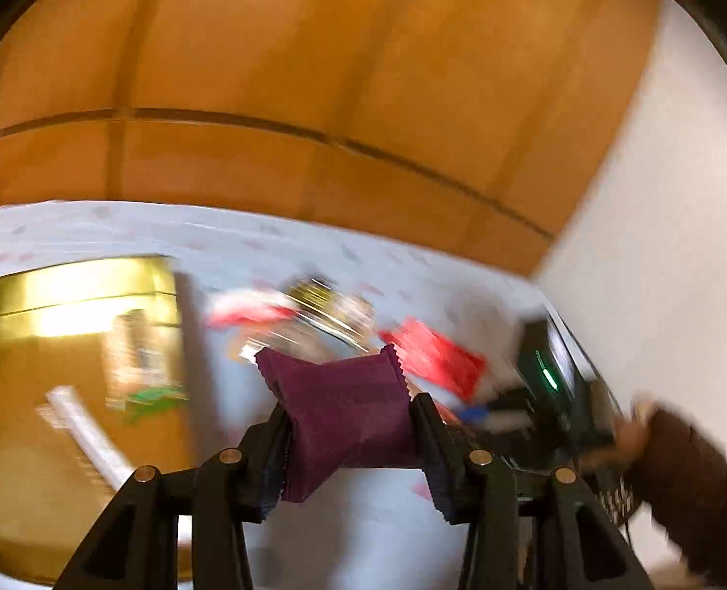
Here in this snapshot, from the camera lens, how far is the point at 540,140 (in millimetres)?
539

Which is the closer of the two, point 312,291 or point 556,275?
point 312,291

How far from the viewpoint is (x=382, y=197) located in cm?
56.7

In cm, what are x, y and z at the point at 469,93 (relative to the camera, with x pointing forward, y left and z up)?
(44.8, -20.2, 38.6)

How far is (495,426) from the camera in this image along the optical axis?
0.739 feet

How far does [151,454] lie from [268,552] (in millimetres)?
109

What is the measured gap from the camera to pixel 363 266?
18.36 inches

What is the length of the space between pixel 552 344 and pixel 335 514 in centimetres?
20.2

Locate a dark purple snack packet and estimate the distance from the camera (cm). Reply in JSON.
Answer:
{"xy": [342, 408], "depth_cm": 10.0}

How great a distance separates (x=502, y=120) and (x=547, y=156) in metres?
0.177

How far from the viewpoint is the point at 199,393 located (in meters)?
0.211

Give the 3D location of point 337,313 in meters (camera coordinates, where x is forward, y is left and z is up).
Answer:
(0.333, 0.029, -0.021)

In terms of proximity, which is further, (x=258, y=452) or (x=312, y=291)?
(x=312, y=291)

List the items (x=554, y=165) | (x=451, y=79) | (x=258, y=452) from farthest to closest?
(x=554, y=165) > (x=451, y=79) > (x=258, y=452)

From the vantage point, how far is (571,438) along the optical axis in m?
0.171

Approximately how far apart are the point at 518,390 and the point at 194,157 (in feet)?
1.857

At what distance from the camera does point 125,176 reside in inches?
14.63

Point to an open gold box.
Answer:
(84, 330)

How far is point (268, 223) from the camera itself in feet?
1.517
